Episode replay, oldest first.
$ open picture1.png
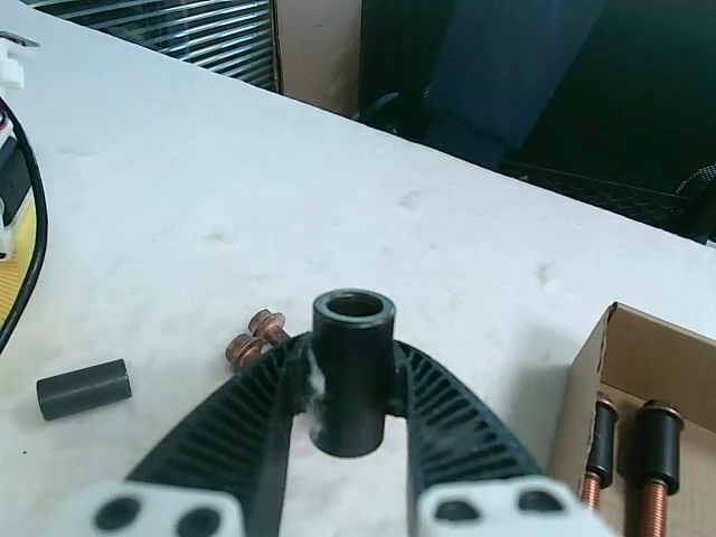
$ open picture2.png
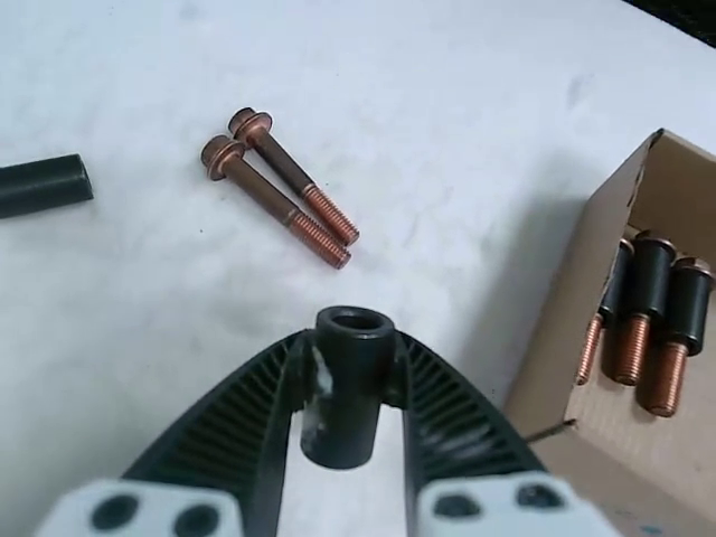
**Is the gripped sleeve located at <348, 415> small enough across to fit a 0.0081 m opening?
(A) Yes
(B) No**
B

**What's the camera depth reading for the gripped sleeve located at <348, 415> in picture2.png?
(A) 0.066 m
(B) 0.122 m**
B

